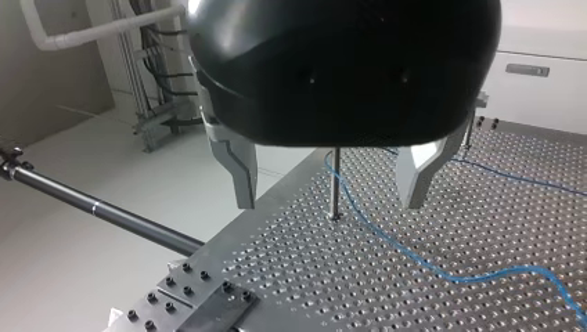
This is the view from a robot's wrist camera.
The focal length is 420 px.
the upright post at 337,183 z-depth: 607 millimetres
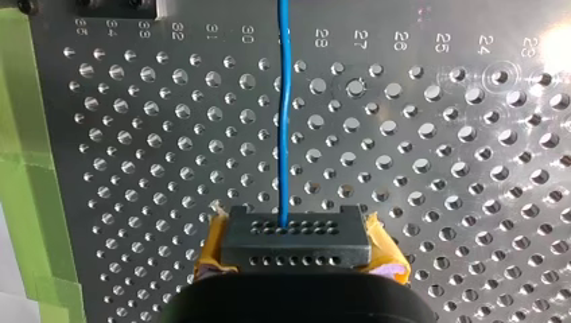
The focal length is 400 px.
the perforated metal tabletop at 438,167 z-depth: 224 millimetres
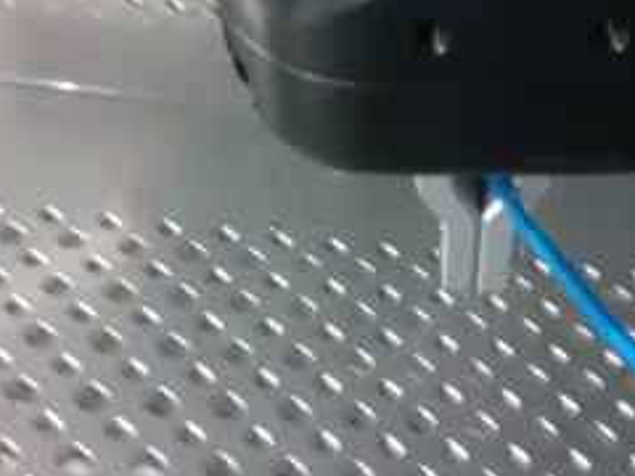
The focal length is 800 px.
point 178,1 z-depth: 396 millimetres
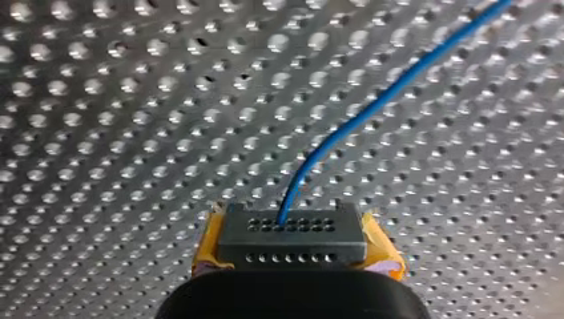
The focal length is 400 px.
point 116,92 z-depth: 218 millimetres
